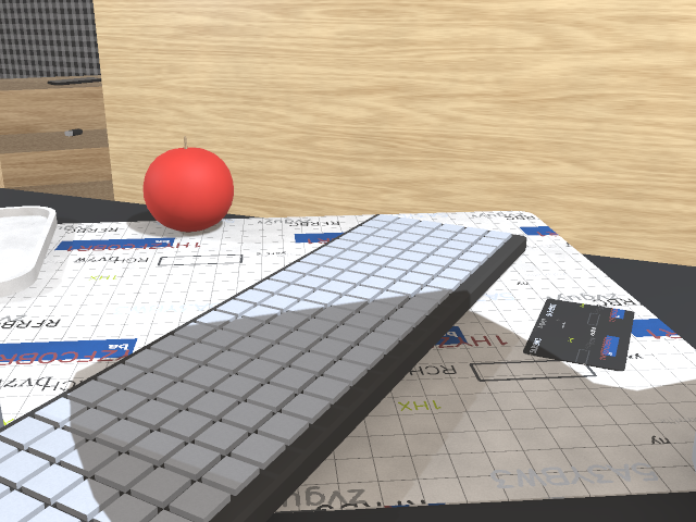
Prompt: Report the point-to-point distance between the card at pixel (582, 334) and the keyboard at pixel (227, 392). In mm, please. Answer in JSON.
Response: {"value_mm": 219}

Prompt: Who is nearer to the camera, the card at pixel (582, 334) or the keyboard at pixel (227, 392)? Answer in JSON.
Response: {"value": "keyboard"}

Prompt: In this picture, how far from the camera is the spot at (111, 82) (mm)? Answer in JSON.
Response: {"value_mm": 1084}

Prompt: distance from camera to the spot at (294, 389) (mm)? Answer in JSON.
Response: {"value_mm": 352}

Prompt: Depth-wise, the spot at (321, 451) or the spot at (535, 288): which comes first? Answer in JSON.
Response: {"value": "spot at (321, 451)"}

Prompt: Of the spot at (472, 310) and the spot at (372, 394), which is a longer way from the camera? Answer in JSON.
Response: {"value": "spot at (472, 310)"}

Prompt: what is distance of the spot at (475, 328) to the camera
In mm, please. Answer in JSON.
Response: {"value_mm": 454}

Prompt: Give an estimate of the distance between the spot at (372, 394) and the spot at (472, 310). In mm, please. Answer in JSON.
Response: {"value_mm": 143}

